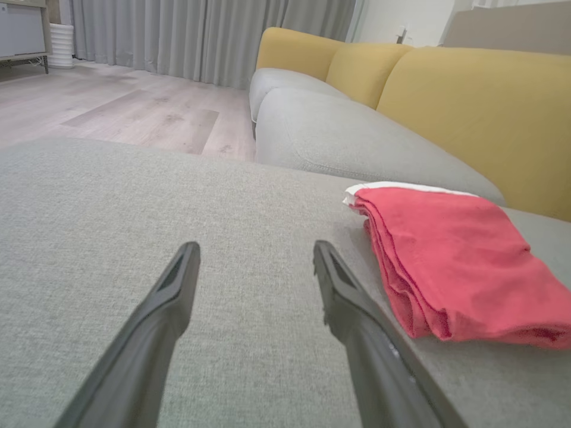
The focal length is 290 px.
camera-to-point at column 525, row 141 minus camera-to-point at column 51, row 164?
483 millimetres behind.

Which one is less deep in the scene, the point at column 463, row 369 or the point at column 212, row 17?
The point at column 463, row 369, I think.

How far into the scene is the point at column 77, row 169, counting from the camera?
Somewhere near 295 millimetres.

